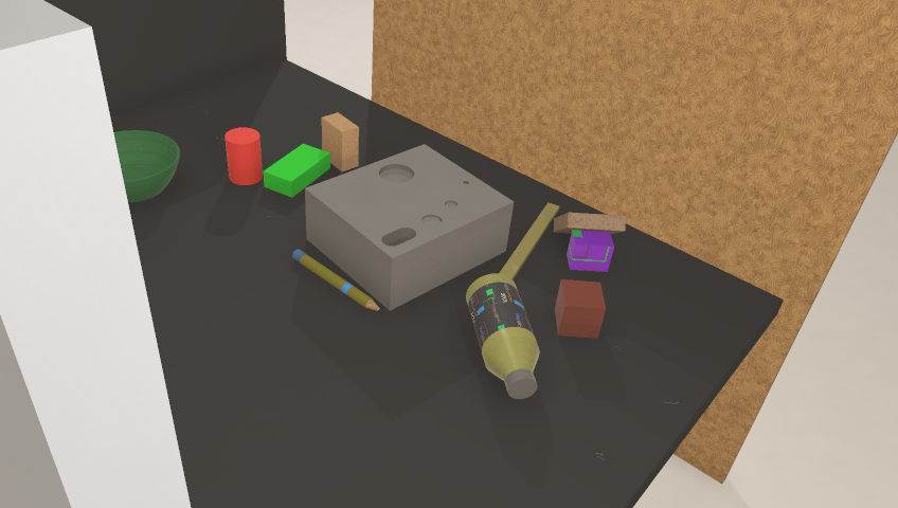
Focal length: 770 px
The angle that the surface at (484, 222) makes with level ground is 89 deg.
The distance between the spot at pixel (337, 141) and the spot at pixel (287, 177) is 9 centimeters.
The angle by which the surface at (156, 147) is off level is 66 deg.
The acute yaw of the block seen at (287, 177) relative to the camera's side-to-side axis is 63 deg.
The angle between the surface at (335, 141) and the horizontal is 90 deg.
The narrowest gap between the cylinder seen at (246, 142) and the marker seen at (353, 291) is 17 centimeters.
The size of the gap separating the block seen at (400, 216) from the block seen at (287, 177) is 9 centimeters.
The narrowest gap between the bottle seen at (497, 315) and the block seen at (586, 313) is 4 centimeters.
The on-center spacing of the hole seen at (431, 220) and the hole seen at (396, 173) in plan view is 11 centimeters.
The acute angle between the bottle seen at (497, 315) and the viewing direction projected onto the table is 14 deg.
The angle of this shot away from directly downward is 52 deg.
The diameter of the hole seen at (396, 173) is 4 centimeters.
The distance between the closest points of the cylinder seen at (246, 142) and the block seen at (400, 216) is 15 centimeters.
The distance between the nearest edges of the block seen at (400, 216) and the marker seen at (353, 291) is 1 centimeter.
